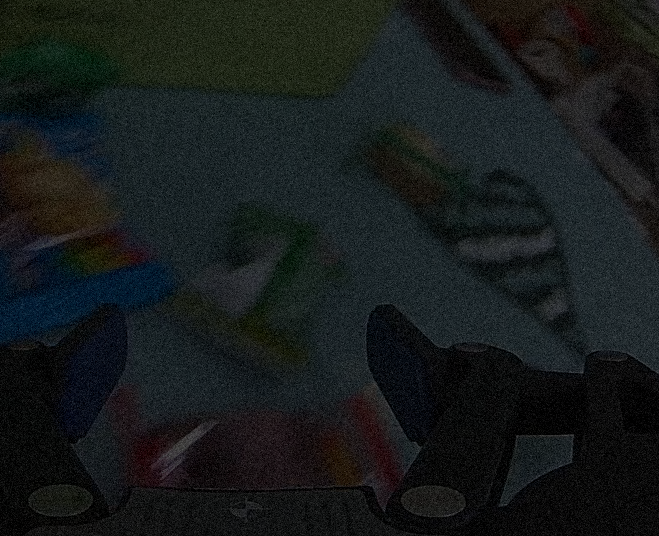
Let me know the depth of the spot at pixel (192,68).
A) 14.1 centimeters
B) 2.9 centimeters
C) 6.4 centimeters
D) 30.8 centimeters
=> D)
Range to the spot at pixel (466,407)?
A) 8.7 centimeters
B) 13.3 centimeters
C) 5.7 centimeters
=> A)
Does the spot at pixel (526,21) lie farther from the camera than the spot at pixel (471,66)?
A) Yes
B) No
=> A)
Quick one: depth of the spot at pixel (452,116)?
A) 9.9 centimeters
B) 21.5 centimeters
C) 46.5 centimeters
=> C)
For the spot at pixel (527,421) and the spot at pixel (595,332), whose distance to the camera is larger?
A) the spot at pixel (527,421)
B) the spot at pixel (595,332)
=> B)
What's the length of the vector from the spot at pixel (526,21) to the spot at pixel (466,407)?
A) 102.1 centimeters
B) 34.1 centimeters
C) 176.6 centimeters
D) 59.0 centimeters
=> A)
